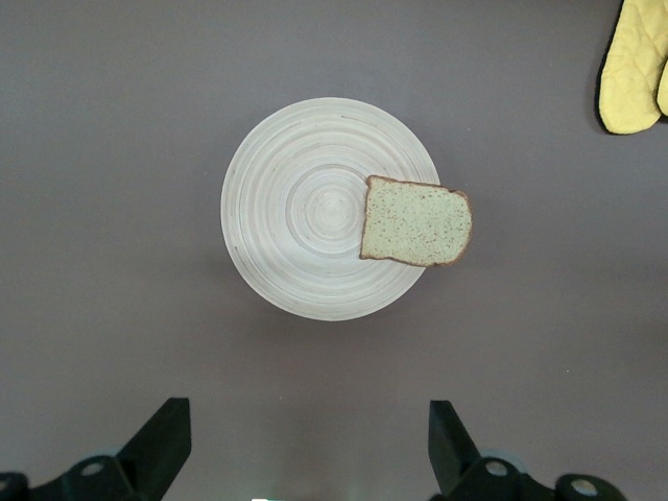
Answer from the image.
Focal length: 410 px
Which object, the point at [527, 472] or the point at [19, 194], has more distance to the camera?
The point at [527, 472].

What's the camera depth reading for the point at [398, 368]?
63.1 cm.

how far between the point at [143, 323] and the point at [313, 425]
30.8 cm.

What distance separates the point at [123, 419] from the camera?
63.4 cm.

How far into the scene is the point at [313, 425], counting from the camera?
64.6 cm.

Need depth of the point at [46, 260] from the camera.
58.0 cm.

